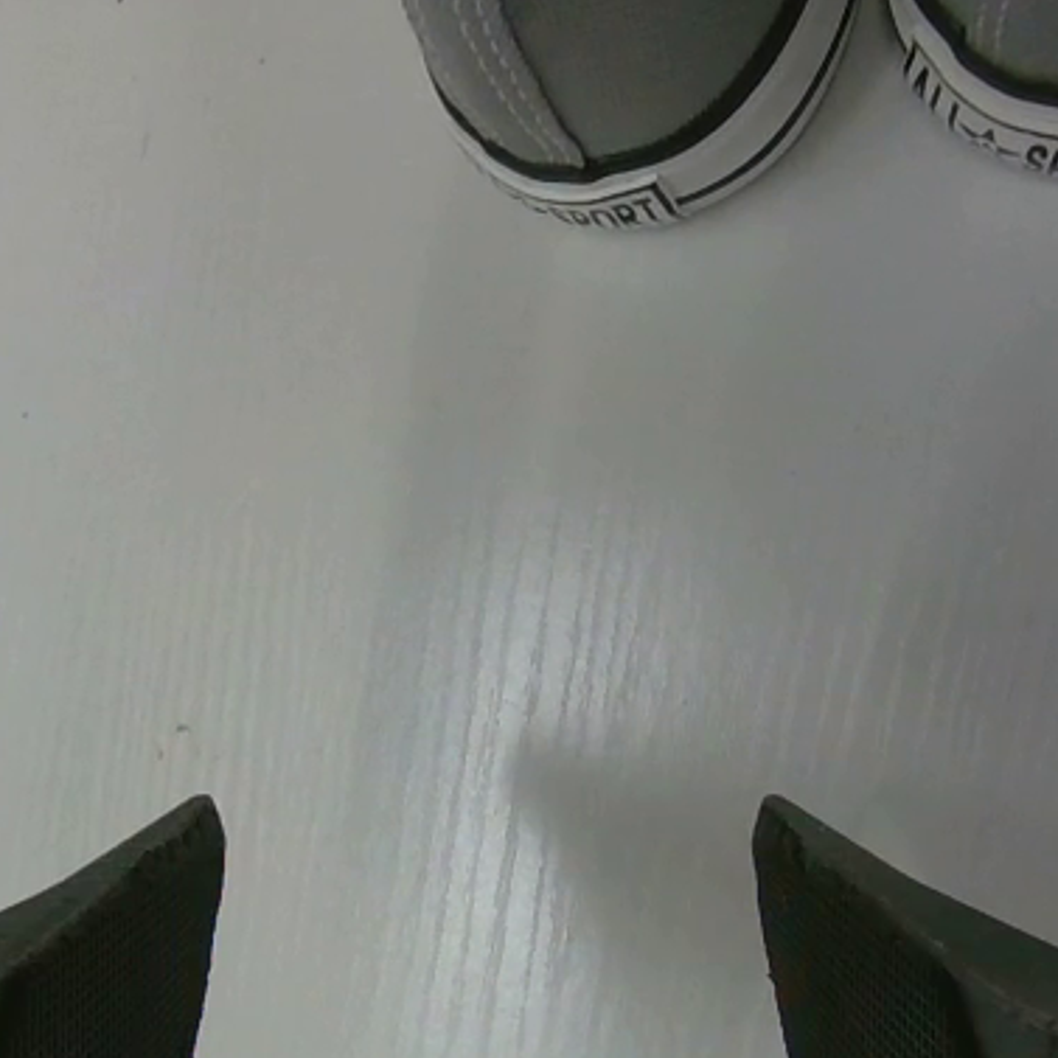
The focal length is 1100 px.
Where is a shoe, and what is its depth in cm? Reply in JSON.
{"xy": [618, 110], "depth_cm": 14.5}
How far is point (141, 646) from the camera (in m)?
0.223
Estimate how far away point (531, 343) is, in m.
0.190
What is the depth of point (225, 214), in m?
0.215
